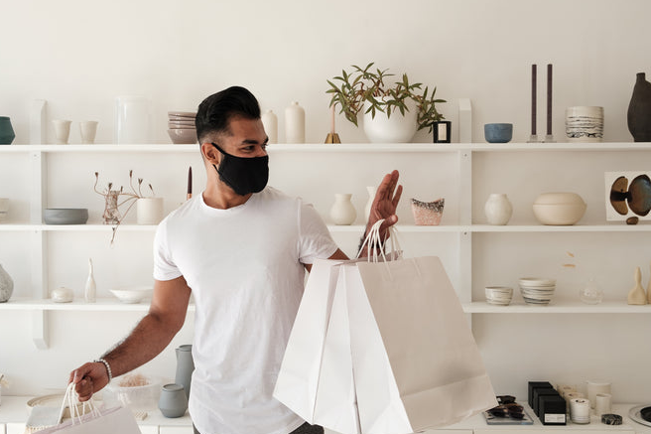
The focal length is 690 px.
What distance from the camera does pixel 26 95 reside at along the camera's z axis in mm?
3042

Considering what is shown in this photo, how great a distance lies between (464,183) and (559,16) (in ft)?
2.66

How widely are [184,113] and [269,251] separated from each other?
4.39ft

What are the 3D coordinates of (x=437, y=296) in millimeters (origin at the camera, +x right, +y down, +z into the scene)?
(216, 154, 1328)

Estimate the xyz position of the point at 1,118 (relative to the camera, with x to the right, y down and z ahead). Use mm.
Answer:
(-1370, -415, 2908)

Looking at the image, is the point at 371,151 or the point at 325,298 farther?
the point at 371,151

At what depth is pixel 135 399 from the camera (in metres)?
2.82

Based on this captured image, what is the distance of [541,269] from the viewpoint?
2891 mm

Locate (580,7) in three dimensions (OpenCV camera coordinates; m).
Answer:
(1.06, -0.87, 2.85)

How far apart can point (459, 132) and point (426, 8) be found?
1.80 ft

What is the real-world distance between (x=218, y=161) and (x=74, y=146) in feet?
4.37

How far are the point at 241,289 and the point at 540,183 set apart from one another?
168cm

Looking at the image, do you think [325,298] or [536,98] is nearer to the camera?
[325,298]

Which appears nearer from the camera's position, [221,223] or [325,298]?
[325,298]

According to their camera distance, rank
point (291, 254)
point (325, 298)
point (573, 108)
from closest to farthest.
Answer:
point (325, 298)
point (291, 254)
point (573, 108)

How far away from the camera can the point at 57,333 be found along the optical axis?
3.05 metres

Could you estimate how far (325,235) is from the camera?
67.2 inches

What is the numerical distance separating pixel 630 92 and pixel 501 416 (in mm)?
1430

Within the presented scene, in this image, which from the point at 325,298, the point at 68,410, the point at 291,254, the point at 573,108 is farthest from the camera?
the point at 573,108

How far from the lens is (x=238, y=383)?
1675mm

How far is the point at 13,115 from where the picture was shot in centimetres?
305

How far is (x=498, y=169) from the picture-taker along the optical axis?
288 centimetres

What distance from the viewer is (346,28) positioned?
9.53 feet
